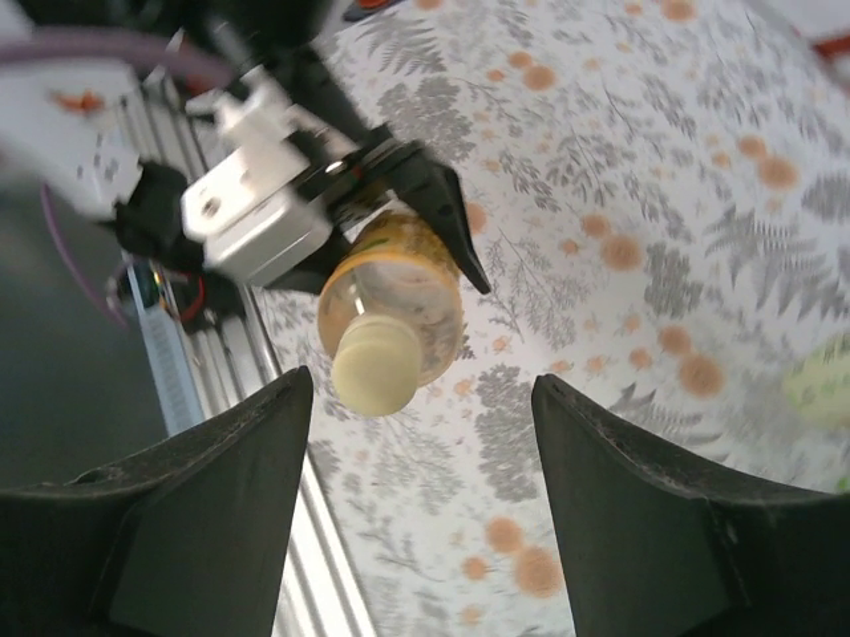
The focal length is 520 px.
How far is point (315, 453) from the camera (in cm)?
52.0
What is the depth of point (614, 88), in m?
0.633
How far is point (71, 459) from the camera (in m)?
0.552
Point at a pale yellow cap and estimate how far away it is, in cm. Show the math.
Position in the image: (376, 372)
Edge pixels: (359, 414), (396, 319)
Size in pixels = √((396 − 359)² + (414 − 319)²) = 102 px
Real size ≈ 3.5 cm
Distance = focal length × real size ÷ size in pixels = 520 × 3.5 ÷ 102 = 17.8 cm
